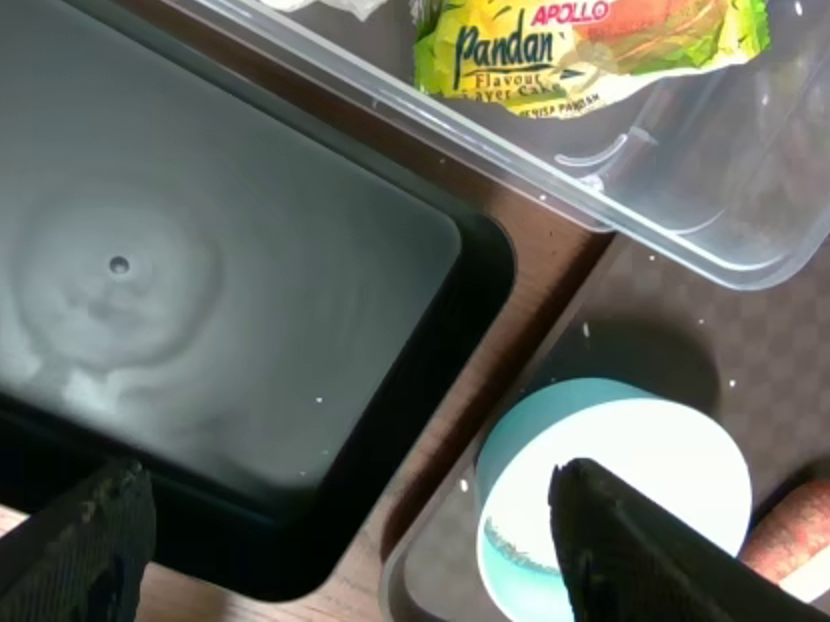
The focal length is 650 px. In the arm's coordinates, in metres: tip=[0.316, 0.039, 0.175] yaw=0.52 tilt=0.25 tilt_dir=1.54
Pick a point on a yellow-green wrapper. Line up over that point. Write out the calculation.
Yellow-green wrapper: at (583, 25)
Where the gripper would land: (290, 236)
Error right in the image ≈ 0.112 m
Error up in the image ≈ 0.085 m
Image right, in the arm's axes = (cos(yaw), sin(yaw)) = (cos(0.52), sin(0.52)) = (0.868, 0.497)
Image up, in the arm's axes = (-sin(yaw), cos(yaw)) = (-0.497, 0.868)
Move = error right · image right + error up · image up = 0.112 · (0.868, 0.497) + 0.085 · (-0.497, 0.868) = (0.055, 0.129) m
New position = tip + move = (0.316, 0.039) + (0.055, 0.129) = (0.371, 0.168) m
Distance to move = √(0.055² + 0.129²) = 0.140 m
Lined up before moving (within 0.02 m)? 0.140 ≥ 0.02, so no
